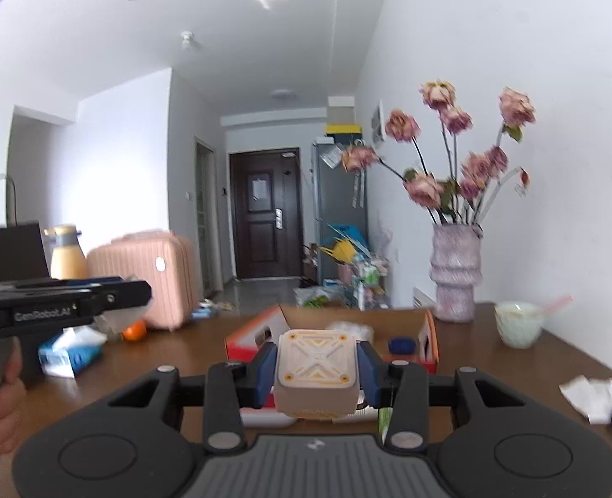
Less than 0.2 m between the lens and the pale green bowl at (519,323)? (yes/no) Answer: No.
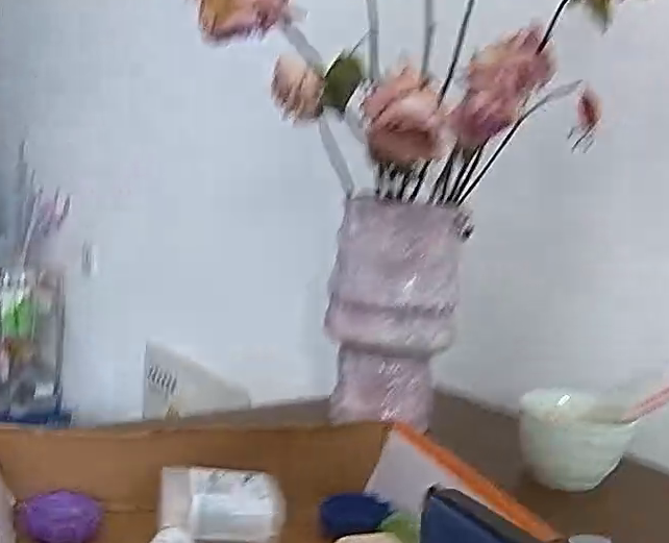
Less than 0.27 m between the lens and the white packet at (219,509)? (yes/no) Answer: No.
